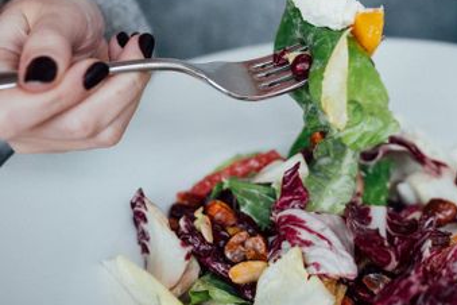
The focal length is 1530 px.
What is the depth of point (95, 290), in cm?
59.9
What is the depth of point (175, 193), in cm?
67.9
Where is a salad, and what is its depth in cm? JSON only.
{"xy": [328, 240], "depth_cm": 61.0}
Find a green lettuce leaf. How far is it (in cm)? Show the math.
Position in the image: (357, 87)
Edge pixels: (286, 6), (376, 145)
Apparent span = √((376 − 286)² + (145 − 6)²) = 166 px
Real span ≈ 6.7 cm
Distance from the camera = focal length × real span ÷ apparent span = 1530 × 6.7 ÷ 166 = 61.8 cm
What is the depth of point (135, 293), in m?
0.601
